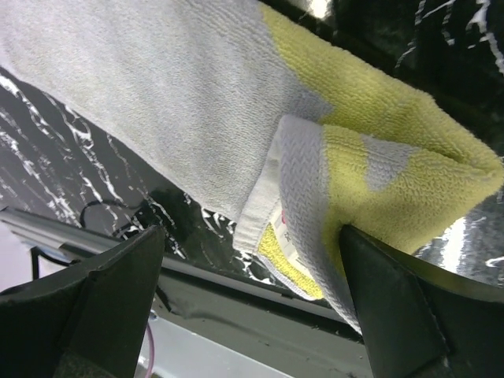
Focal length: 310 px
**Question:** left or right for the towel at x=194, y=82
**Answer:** Left.

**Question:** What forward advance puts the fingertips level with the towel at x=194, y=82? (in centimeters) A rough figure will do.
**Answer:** 5cm.

